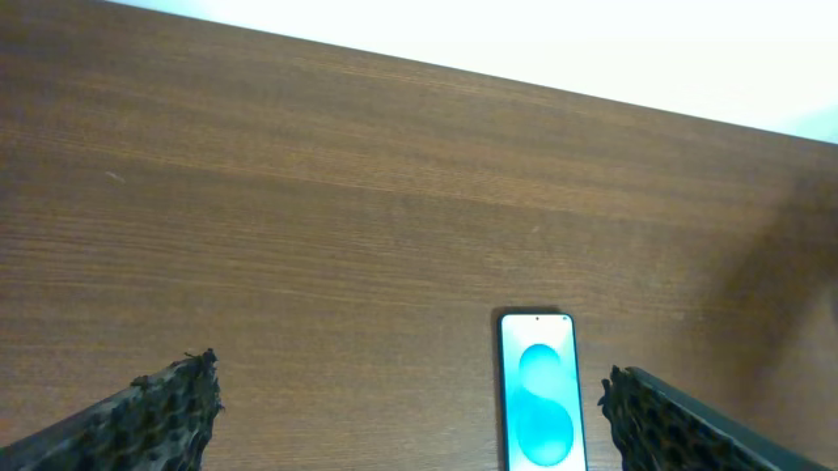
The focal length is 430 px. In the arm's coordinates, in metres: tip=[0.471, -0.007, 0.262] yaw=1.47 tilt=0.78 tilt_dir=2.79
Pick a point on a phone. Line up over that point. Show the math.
Phone: pixel (542, 425)
Spot straight below the gripper: (339, 371)
Offset right in the image ≈ 0.178 m
Offset up in the image ≈ -0.045 m
Image right, in the arm's axes = (cos(yaw), sin(yaw)) = (cos(1.47), sin(1.47)) = (0.101, 0.995)
Image up, in the arm's axes = (-sin(yaw), cos(yaw)) = (-0.995, 0.101)
Move = offset right · image right + offset up · image up = 0.178 · (0.101, 0.995) + (-0.045) · (-0.995, 0.101) = (0.063, 0.173) m
Goal = tip + move = (0.471, -0.007) + (0.063, 0.173) = (0.534, 0.166) m
Length of the move = √(0.063² + 0.173²) = 0.184 m
Lined up already (within 0.02 m)? 0.184 ≥ 0.02, so no
